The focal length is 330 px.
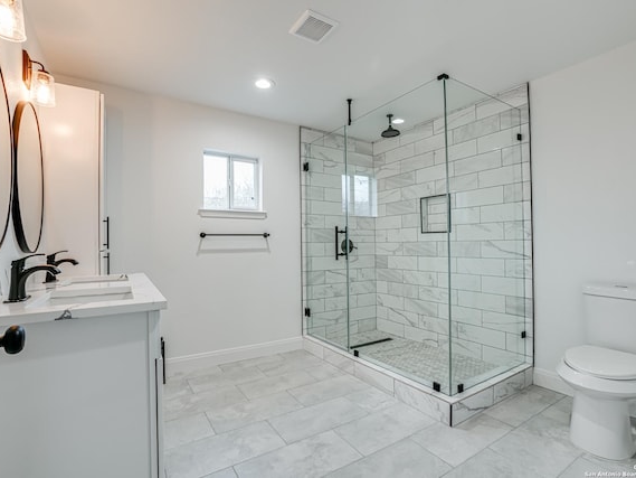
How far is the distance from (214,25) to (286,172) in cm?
166

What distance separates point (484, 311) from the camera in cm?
260

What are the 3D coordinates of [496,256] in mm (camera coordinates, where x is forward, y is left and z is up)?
(2608, -1439, -143)

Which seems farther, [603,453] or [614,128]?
[614,128]

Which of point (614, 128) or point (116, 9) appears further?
point (614, 128)

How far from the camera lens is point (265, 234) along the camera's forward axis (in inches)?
129

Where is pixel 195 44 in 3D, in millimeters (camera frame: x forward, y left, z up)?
(2081, 775, 1229)

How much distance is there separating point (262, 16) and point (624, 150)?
7.88ft

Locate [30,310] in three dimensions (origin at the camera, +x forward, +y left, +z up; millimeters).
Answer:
(1106, 956, -238)

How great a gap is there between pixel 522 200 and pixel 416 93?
1228mm

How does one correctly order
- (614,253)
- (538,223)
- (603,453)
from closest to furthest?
(603,453)
(614,253)
(538,223)

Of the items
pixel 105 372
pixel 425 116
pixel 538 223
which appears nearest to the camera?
pixel 105 372

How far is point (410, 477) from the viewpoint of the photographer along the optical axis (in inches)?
60.7

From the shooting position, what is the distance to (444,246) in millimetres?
3122

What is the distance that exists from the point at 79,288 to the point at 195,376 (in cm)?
136

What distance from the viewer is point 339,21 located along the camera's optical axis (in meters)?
1.87

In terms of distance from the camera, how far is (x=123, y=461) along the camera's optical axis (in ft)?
3.88

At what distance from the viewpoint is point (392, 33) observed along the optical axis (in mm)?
1973

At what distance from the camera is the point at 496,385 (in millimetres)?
2233

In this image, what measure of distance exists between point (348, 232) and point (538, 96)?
6.42 ft

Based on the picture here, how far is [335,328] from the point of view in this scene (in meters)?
3.34

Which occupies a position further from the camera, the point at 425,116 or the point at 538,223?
the point at 425,116

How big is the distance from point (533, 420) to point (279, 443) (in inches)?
61.3
